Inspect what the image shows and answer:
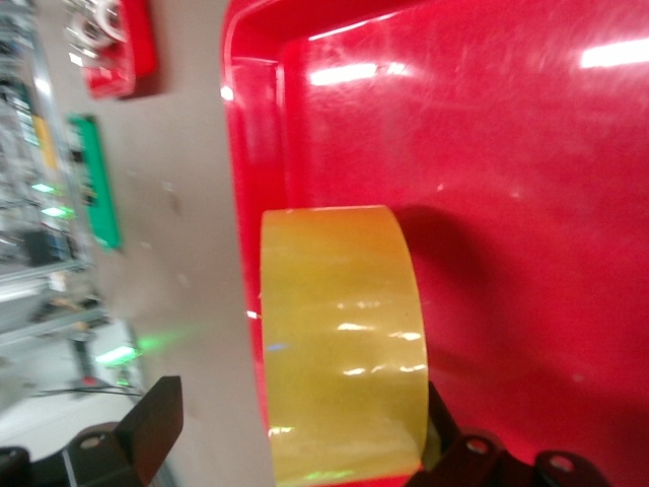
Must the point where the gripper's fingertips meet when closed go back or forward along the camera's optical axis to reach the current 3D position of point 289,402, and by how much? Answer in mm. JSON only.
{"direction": "back", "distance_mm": 53}

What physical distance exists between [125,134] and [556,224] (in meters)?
0.674

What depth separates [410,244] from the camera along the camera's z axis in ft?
0.610

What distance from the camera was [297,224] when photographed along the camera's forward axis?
138mm

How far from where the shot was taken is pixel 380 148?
0.188m

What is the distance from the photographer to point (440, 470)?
0.093 metres

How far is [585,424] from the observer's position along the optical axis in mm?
138

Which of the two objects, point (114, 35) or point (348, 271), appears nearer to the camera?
point (348, 271)

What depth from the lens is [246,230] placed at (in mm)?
264

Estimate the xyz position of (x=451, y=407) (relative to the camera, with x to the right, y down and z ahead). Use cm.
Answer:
(6.0, 7.8, 18.8)

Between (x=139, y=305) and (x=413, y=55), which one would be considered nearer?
(x=413, y=55)

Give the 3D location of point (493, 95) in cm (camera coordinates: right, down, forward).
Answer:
(5.9, -5.3, 13.8)

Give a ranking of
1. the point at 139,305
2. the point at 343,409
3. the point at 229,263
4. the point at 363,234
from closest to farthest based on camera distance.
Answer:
the point at 343,409 < the point at 363,234 < the point at 229,263 < the point at 139,305

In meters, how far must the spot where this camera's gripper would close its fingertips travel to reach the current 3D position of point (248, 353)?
0.255

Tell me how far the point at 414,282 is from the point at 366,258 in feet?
0.055

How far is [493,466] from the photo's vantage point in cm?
9.7

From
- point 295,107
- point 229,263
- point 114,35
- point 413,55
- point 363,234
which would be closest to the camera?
point 363,234

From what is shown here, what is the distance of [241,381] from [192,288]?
149mm

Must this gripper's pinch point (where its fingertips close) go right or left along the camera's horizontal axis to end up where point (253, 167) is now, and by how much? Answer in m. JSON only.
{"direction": "left", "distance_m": 0.037}

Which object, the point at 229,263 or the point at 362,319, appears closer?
the point at 362,319

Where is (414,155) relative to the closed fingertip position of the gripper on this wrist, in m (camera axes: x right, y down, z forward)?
(0.049, -0.099, 0.008)

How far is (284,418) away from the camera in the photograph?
0.112 metres

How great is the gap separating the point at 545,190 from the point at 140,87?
52.1cm

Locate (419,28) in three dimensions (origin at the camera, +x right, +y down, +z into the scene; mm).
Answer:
(37, -87, 156)

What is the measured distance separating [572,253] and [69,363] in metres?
1.260

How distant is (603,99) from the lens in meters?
0.112

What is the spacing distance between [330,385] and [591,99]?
4.45 inches
